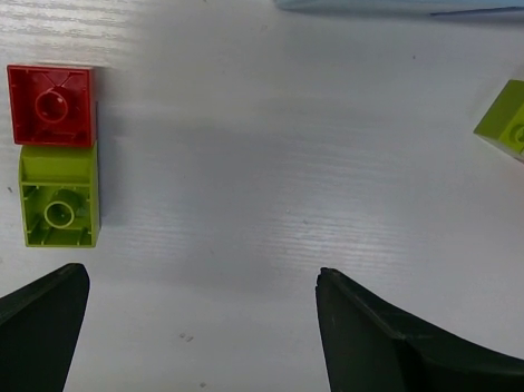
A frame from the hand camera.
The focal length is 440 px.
If I poke the green brick at pixel (59, 195) on its right side, will it slide toward the centre of the photo?
Options: yes | no
no
From the camera's view, which side of the gripper is the red brick at pixel (52, 103) not on, right or left?
Options: right | left
right
